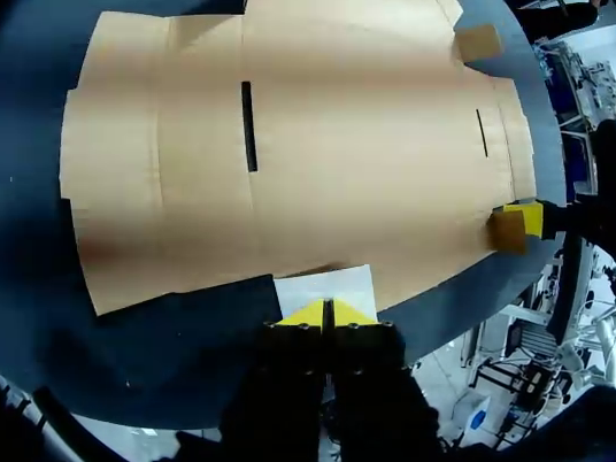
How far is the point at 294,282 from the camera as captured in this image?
0.11m

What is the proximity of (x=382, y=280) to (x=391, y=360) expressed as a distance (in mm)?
64

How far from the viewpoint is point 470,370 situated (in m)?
1.47

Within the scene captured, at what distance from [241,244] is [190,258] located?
0.96 inches

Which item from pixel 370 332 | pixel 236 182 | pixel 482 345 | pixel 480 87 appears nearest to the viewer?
pixel 370 332

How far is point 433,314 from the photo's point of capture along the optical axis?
150 millimetres

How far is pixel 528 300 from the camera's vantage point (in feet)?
4.09

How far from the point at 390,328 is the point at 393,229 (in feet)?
0.21

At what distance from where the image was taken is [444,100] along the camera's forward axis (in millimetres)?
140

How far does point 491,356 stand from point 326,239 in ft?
6.27

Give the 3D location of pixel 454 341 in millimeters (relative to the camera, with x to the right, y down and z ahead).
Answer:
(980, 792, 1323)

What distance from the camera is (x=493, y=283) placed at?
0.592 feet

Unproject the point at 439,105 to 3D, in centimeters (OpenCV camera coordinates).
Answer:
(9.3, -9.0, 13.8)

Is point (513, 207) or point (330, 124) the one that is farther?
point (513, 207)

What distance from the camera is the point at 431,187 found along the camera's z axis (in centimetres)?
13.8

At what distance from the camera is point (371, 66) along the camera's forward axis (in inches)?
4.67

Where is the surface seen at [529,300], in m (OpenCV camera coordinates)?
(1.682, 0.596, 1.235)

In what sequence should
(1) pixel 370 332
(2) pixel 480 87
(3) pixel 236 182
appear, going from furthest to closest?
(2) pixel 480 87, (3) pixel 236 182, (1) pixel 370 332

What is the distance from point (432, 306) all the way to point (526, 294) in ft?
6.56

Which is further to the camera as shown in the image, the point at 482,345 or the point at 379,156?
the point at 482,345

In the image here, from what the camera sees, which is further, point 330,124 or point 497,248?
point 497,248

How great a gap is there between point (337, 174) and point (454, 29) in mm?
222

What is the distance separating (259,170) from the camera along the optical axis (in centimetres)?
10.4
